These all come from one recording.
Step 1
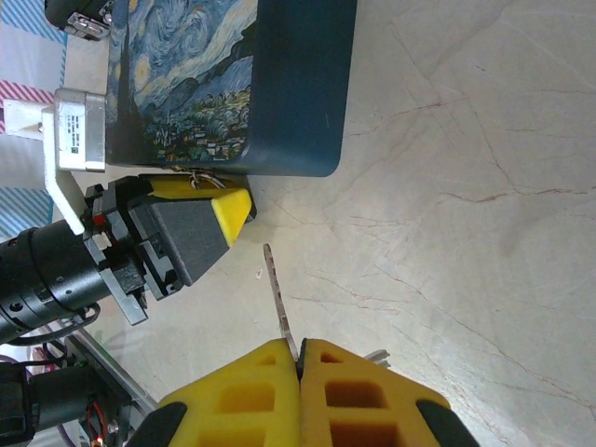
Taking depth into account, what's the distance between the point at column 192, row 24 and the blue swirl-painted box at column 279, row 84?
70 millimeters
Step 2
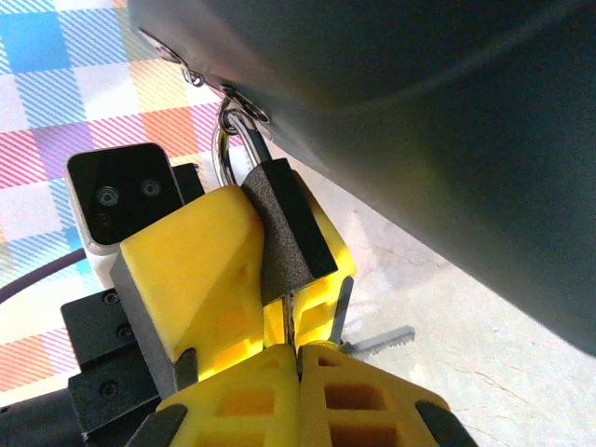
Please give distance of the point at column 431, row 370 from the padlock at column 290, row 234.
228 millimeters
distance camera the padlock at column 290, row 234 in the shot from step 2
86 millimeters
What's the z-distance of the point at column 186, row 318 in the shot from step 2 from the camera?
84 millimeters
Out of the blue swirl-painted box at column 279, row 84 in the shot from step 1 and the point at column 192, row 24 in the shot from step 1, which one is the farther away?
the point at column 192, row 24 in the shot from step 1
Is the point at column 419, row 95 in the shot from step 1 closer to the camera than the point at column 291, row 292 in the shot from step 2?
no
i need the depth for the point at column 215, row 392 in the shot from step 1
67 millimeters
